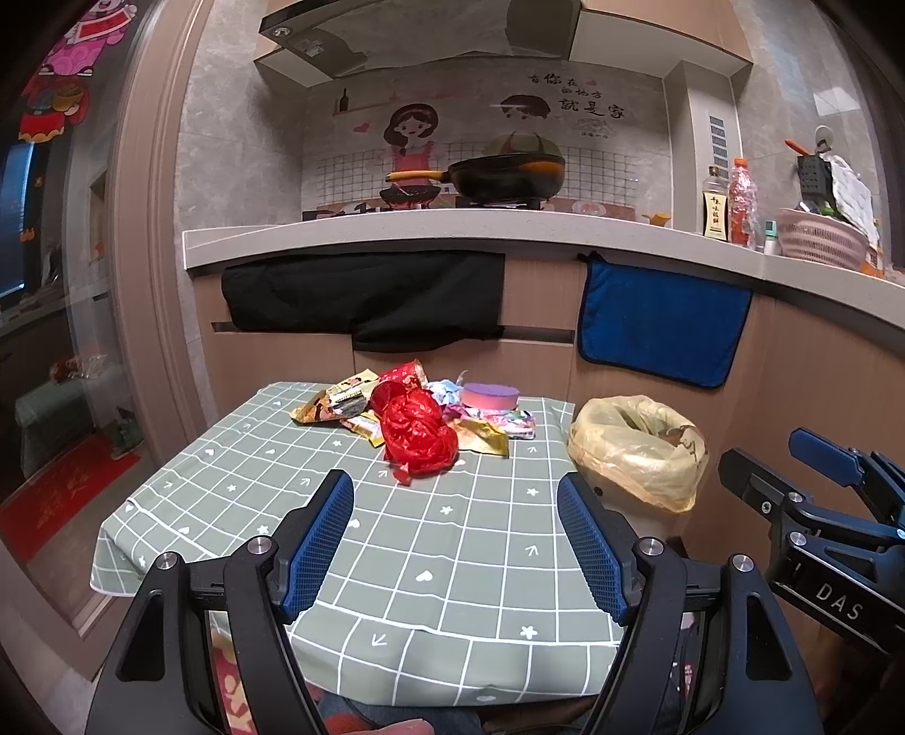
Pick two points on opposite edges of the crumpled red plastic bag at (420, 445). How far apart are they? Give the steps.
Real size ≈ 10.8 cm
Endpoints: (400, 395), (431, 474)
Size in the image = √((431 − 400)² + (474 − 395)²) = 85 px
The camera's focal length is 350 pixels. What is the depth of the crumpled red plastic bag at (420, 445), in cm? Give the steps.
Distance from the camera = focal length × real size ÷ size in the image = 350 × 10.8 ÷ 85 = 44.5 cm
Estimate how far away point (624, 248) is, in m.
0.514
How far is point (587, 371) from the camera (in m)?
0.631
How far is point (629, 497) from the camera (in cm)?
42.4
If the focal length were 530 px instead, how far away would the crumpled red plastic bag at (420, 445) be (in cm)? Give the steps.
Distance from the camera = focal length × real size ÷ size in the image = 530 × 10.8 ÷ 85 = 67.3 cm
